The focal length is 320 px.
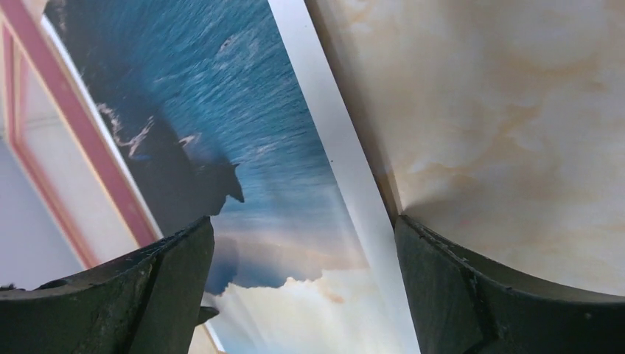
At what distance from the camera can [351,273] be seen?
7.36 inches

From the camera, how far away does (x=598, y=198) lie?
0.101m

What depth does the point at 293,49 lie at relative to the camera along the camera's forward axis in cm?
15.0

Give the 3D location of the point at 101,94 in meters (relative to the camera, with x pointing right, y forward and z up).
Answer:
(-0.207, 0.308, 0.082)

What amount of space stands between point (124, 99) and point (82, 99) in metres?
0.108

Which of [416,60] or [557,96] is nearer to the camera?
[557,96]

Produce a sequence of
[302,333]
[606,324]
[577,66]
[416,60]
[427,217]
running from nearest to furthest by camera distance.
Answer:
1. [606,324]
2. [577,66]
3. [416,60]
4. [427,217]
5. [302,333]

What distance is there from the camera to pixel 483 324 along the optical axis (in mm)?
74

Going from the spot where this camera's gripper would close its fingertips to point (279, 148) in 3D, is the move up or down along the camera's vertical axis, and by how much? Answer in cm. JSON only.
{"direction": "up", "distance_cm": 3.8}

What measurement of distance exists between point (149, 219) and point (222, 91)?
0.232 meters

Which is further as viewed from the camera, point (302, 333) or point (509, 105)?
point (302, 333)

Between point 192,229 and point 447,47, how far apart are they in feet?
0.377

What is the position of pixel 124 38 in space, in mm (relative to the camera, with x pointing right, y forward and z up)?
(-144, 241, 107)

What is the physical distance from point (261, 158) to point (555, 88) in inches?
5.76

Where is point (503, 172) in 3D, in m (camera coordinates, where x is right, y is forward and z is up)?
(0.070, 0.115, 0.002)

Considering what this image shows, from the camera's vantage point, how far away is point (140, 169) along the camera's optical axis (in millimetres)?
320

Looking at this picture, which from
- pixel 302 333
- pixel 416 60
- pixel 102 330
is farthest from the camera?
pixel 302 333

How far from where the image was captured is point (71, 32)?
0.295 m

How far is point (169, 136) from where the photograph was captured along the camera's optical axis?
25.7 cm

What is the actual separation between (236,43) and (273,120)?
4.6 cm

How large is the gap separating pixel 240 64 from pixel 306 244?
11.4 centimetres

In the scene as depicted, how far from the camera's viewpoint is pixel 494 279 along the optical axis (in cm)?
7.9

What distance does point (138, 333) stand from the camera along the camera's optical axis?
0.270ft

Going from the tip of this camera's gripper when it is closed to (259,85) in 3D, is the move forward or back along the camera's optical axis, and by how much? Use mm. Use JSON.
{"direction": "forward", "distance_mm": 24}

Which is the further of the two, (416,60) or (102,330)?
(416,60)

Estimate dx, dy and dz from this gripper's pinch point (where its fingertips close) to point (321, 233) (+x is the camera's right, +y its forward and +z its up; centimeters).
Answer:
(0.9, 4.0, -1.2)

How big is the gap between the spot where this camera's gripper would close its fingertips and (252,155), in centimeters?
7.1
